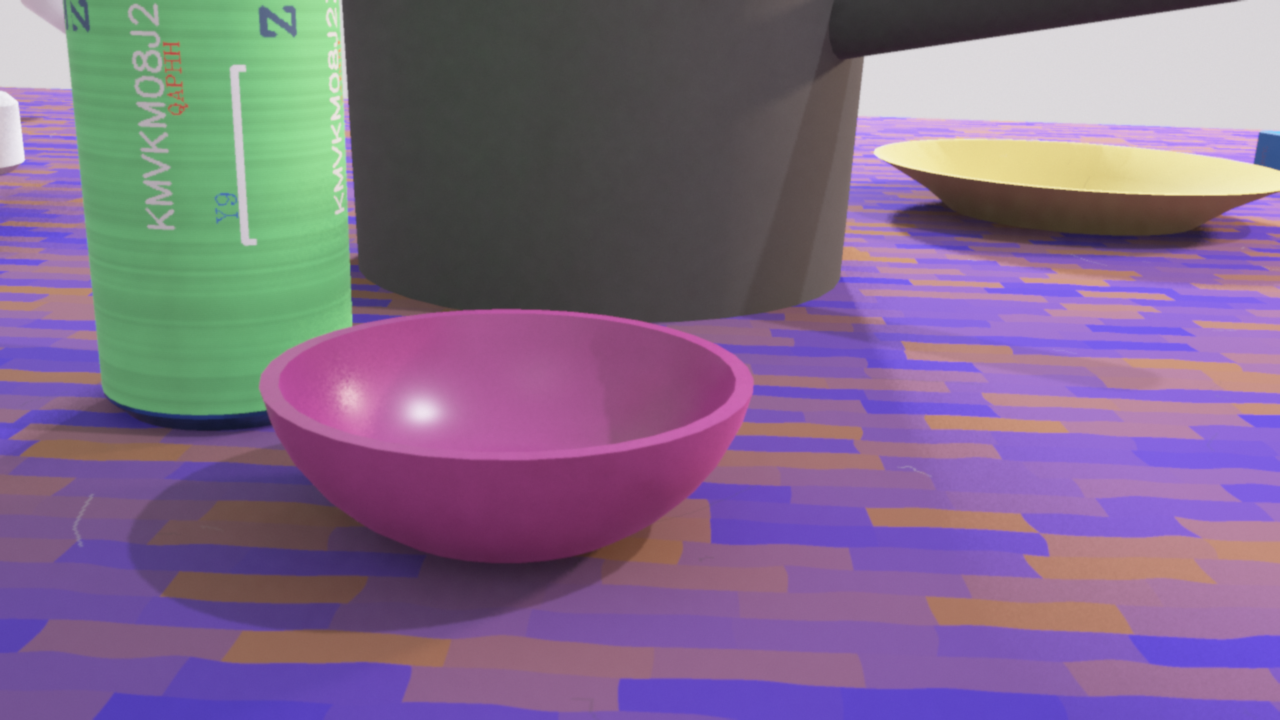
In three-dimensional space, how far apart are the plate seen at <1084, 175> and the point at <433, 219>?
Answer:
38.4 centimeters
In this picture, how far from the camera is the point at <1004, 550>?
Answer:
Roughly 20.7 centimeters.
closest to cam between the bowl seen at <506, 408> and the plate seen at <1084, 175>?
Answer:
The bowl is the nearer one.
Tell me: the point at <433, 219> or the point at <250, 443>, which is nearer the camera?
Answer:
the point at <250, 443>
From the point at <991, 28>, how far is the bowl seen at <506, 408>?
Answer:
17.9 centimeters
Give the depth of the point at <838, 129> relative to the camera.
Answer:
It's about 36.5 centimeters away.
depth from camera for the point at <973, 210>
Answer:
52.1 centimeters from the camera.
